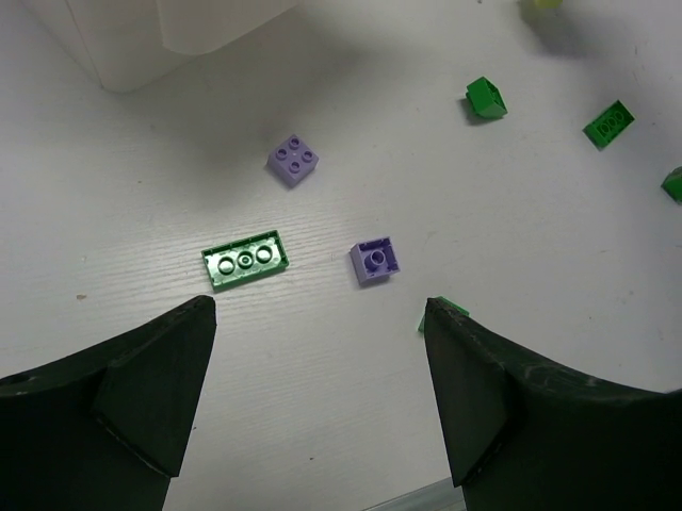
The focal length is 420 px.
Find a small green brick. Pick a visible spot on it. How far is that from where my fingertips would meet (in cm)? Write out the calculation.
Where the fingertips would meet: at (317, 306), depth ≈ 14.9 cm
Small green brick: at (242, 261), depth ≈ 34.1 cm
Forward = object depth - fingertip depth = 34.1 - 14.9 = 19.2 cm
Right of the fingertips ≈ -6.8 cm
Down from the fingertips ≈ -1.5 cm
Total distance = √(forward² + right² + down²) = √(19.2² + (-6.8)² + (-1.5)²) = 20.4 cm
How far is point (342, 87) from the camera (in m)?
0.41
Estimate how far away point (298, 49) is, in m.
0.41
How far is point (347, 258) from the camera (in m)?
0.37
